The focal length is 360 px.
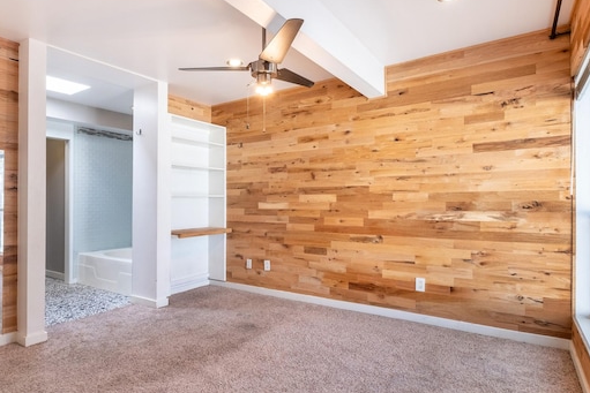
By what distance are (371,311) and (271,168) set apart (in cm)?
205

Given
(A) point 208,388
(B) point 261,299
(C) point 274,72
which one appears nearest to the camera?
(A) point 208,388

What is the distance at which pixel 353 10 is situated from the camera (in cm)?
271

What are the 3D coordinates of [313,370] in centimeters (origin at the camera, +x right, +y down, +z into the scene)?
(12, 122, 247)

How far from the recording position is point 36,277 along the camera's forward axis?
2.81 metres

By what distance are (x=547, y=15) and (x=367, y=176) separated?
1.88 m

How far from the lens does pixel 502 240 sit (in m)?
3.21

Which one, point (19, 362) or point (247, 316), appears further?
point (247, 316)

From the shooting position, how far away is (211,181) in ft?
16.6

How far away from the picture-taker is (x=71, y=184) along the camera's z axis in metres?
5.08

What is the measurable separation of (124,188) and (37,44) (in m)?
3.36

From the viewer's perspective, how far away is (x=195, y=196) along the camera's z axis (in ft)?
15.3

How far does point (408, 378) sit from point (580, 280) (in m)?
1.60

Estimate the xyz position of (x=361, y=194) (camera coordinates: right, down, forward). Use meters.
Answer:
(0.70, -0.02, 3.90)

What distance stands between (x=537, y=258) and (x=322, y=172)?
2.14 m

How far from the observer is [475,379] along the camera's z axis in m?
2.43

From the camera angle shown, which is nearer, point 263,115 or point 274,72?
point 274,72

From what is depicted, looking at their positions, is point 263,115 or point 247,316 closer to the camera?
point 247,316

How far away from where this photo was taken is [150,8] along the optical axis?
98.3 inches

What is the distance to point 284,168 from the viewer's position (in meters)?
4.43

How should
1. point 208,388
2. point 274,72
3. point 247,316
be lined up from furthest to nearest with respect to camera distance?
point 247,316 > point 274,72 > point 208,388

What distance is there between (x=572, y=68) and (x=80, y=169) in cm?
588

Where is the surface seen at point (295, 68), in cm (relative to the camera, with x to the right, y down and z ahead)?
(-1, -132, 376)
